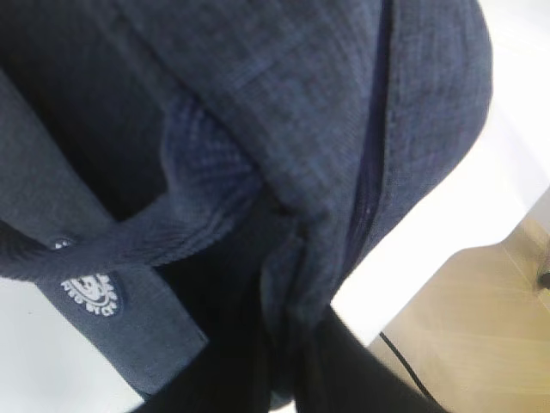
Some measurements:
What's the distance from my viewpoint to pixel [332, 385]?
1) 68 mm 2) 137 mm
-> 1)
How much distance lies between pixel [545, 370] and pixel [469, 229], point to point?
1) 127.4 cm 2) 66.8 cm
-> 1)
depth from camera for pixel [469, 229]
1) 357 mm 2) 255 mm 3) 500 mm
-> 1)
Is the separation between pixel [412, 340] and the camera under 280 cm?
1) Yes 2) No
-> 1)
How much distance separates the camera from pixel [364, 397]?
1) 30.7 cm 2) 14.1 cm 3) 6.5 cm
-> 3)
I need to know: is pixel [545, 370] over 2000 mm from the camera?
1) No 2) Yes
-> 1)
